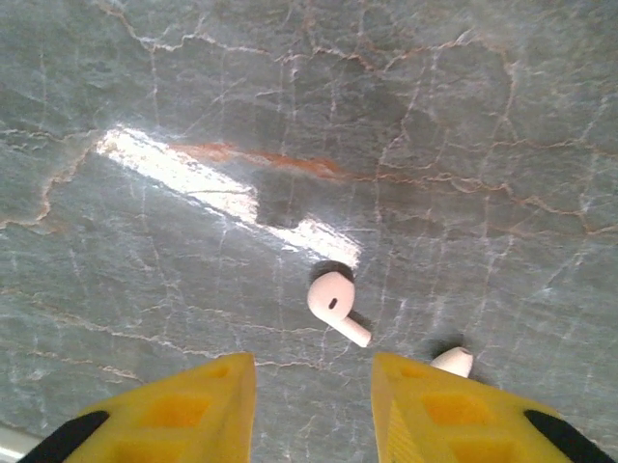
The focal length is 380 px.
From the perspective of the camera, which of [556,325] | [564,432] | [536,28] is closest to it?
[564,432]

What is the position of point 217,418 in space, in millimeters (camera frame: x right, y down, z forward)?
(-16, 31, 62)

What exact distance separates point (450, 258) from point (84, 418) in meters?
0.11

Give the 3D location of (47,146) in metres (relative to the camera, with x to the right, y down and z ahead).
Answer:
(-0.082, -0.026, 0.116)

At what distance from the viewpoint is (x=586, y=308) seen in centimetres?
13.0

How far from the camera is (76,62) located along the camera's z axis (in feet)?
0.34

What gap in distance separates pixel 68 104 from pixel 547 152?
14.0 cm

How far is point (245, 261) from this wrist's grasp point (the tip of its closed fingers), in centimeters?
5.0

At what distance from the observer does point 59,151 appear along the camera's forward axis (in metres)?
0.12

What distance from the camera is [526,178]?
11.1 centimetres

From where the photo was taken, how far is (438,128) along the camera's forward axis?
4.17 inches

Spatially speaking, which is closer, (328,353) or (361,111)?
(361,111)

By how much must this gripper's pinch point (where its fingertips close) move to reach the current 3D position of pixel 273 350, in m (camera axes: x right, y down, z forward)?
(-0.016, 0.013, 0.056)

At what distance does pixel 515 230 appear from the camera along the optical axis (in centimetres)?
11.8

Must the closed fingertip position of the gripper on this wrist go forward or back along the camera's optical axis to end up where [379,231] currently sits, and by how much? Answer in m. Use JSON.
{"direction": "forward", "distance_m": 0.029}

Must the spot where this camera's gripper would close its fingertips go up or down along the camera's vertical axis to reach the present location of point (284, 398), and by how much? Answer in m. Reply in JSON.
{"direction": "down", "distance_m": 0.039}

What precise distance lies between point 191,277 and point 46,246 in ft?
0.17

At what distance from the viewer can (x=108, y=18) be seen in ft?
0.32

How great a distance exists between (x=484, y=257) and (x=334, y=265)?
0.05 metres

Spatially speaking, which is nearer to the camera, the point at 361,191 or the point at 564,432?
the point at 564,432

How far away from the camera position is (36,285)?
0.467ft

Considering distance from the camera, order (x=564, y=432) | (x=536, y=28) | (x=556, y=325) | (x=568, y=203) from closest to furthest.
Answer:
1. (x=564, y=432)
2. (x=536, y=28)
3. (x=568, y=203)
4. (x=556, y=325)

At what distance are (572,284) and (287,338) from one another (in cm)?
10.2

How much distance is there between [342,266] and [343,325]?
0.072 ft

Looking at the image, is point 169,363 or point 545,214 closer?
point 545,214

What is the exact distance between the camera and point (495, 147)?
10.7 cm

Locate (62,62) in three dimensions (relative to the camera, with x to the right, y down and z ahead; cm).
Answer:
(-7.0, -4.6, 10.4)
